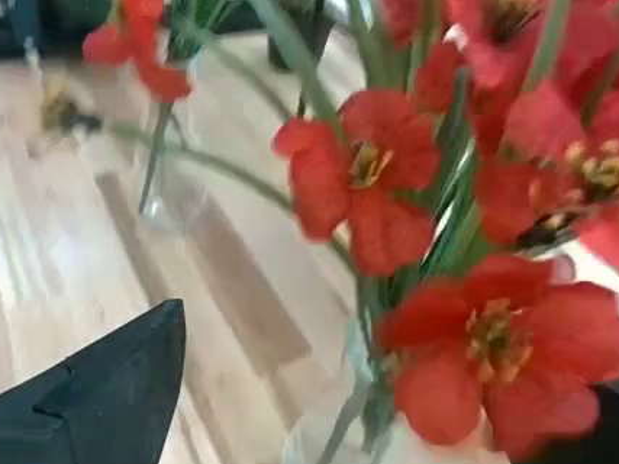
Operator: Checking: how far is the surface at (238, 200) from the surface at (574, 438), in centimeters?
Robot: 36.2 centimeters
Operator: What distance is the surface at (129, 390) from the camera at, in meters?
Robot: 0.074 meters
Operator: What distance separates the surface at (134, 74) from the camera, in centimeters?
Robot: 52.1 centimeters
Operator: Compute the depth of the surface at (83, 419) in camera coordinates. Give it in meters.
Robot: 0.060 meters
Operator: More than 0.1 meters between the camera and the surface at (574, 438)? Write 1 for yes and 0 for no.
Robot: 0
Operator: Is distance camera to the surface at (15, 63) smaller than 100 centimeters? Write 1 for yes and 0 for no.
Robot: 1
